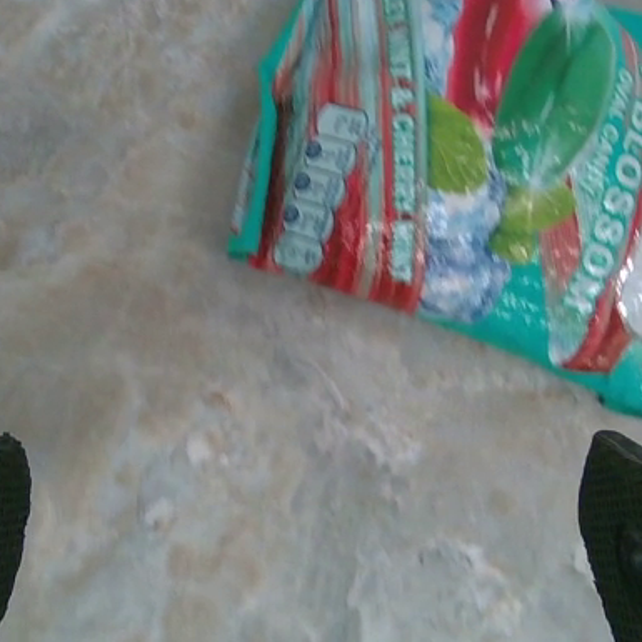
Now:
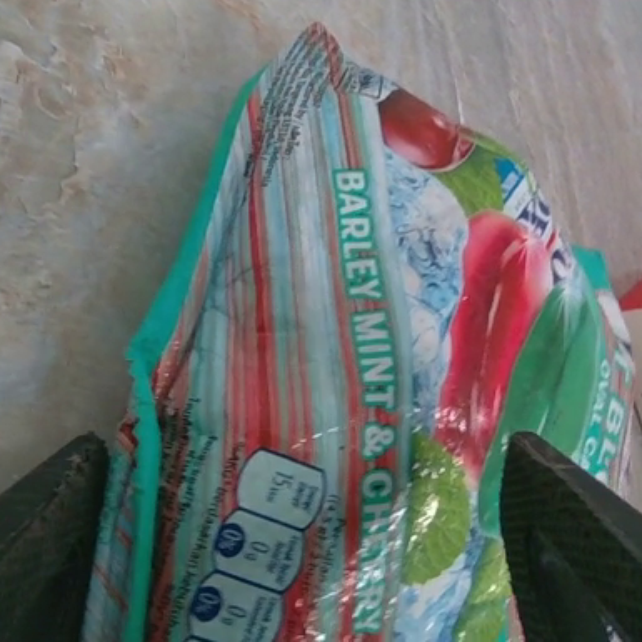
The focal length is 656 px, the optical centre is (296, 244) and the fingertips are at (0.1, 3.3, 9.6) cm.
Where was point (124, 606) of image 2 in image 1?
[254, 182]
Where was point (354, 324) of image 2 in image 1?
[388, 37]
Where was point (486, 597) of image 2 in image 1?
[512, 222]
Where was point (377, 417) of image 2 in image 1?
[400, 83]
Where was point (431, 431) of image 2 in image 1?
[442, 94]
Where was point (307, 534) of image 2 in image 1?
[357, 146]
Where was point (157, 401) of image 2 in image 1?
[275, 94]
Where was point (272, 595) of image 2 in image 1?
[337, 176]
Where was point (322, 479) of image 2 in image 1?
[366, 117]
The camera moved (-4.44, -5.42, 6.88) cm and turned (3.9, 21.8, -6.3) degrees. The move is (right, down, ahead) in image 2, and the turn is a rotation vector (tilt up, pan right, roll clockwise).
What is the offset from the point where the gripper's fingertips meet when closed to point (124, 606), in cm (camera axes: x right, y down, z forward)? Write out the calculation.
Same point in image 1: (254, 182)
Lens distortion: small
With the camera's turn undone = (254, 182) rotated by (-3.9, -21.8, 6.3) degrees = (-9, 204)
Disparity in y = 204 - 606 = -402 px
Pixels from centre = 204 - 244 = -40 px
Depth = (focal length · move down - pixels from centre · move ahead) / disparity = (656 · (-5.42) - (-40) · 6.88) / (-402) = (-3555.52 - (-275.2)) / (-402) = -3280.32 / (-402) = 8.2 cm
Right of the camera = (x - centre x) · depth / focal length = (124 - 296) · 8.2 / 656 = -2.1 cm
Down from the camera = (y - centre y) · depth / focal length = (606 - 244) · 8.2 / 656 = 4.5 cm
From the fingertips = (right, down, depth) - fingertips = (-2.1, 4.5, 8.2) - (0.1, 3.3, 9.6) = (-2.2, 1.2, -1.4) cm
Between the fingers? maybe
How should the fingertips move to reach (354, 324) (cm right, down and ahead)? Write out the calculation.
Same point in image 1: (388, 37)
Lens distortion: small
With the camera's turn undone = (388, 37) rotated by (-3.9, -21.8, 6.3) degrees = (156, 80)
Disparity in y = 80 - 324 = -244 px
Pixels from centre = 80 - 244 = -164 px
Depth = (focal length · move down - pixels from centre · move ahead) / disparity = (656 · (-5.42) - (-164) · 6.88) / (-244) = (-3555.52 - (-1128.32)) / (-244) = -2427.2 / (-244) = 9.9 cm
Right of the camera = (x - centre x) · depth / focal length = (354 - 296) · 9.9 / 656 = 0.9 cm
Down from the camera = (y - centre y) · depth / focal length = (324 - 244) · 9.9 / 656 = 1.2 cm
From the fingertips = (right, down, depth) - fingertips = (0.9, 1.2, 9.9) - (0.1, 3.3, 9.6) = (0.8, -2.1, 0.3) cm
Between the fingers? maybe
